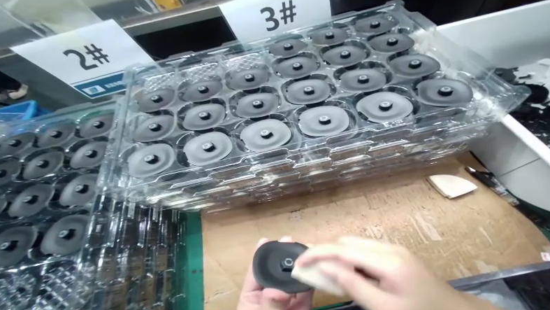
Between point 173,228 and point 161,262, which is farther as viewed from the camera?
point 173,228

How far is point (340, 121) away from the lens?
10.17 inches

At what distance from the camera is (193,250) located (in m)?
0.36

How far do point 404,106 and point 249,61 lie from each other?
28.5cm

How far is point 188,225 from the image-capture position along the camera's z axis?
396 millimetres

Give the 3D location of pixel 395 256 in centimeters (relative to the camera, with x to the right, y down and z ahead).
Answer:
(8.5, 9.5, 13.3)

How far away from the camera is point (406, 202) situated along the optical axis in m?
0.32

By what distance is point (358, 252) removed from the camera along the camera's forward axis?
0.14m

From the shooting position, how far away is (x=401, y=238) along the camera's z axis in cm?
28.9

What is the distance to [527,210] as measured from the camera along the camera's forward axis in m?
0.26

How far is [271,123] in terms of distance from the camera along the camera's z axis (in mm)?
281

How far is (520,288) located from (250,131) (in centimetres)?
71.7

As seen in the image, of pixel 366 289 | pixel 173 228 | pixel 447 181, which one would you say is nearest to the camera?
pixel 366 289

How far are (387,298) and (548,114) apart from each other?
0.51 m

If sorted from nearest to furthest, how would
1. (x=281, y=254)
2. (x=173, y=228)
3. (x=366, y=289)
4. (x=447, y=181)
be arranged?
1. (x=366, y=289)
2. (x=281, y=254)
3. (x=447, y=181)
4. (x=173, y=228)

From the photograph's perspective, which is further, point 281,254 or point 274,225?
point 274,225

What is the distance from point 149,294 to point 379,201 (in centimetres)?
36.2

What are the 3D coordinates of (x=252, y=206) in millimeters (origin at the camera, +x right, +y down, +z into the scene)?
(-38, 121, 384)

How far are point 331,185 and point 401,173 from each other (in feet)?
0.41

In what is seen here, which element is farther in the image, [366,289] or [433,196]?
[433,196]

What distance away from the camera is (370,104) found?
0.845ft

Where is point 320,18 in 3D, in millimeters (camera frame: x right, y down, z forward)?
(100, -378, 487)

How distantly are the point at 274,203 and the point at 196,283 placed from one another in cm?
20.0
